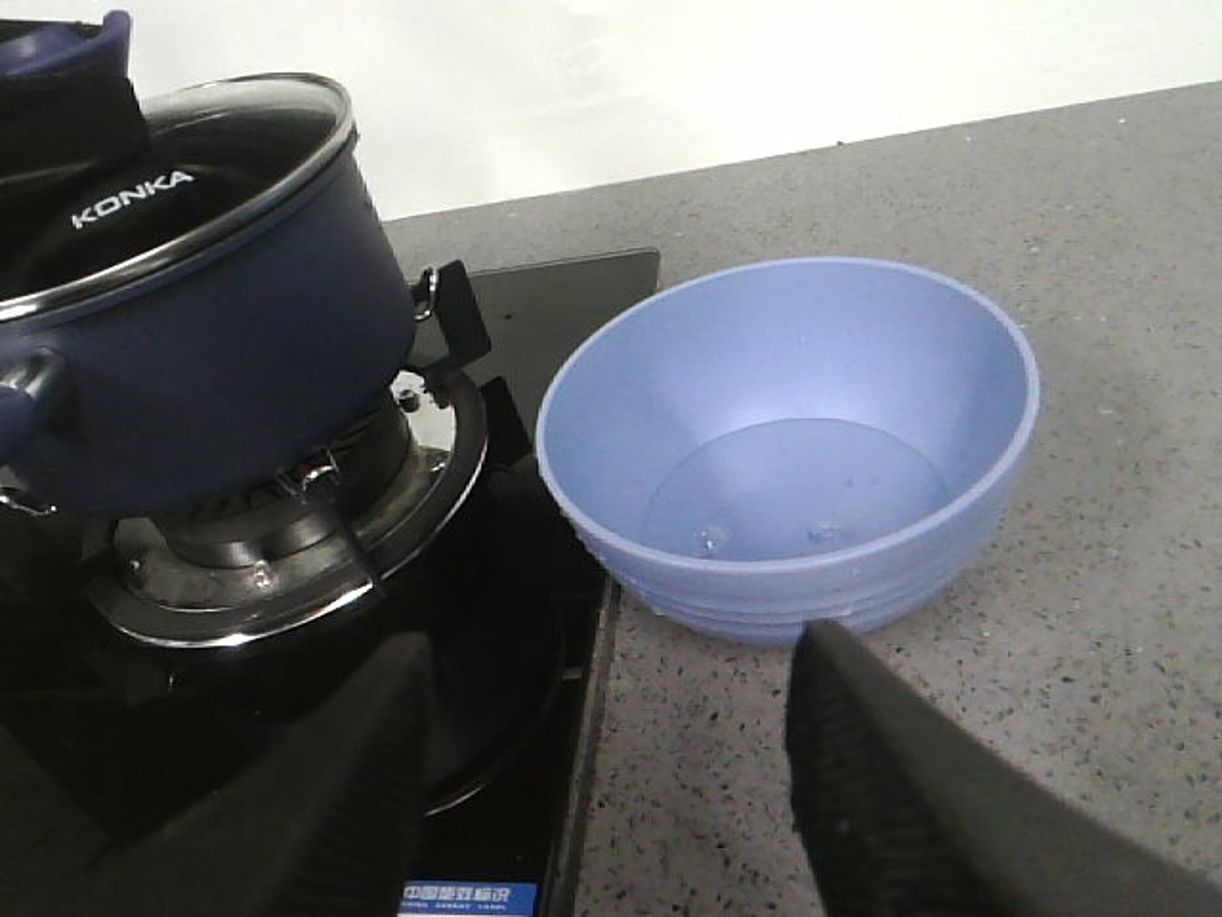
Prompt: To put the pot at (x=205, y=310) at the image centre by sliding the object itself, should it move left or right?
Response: right

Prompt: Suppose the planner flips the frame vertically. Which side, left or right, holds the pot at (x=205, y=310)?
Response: left

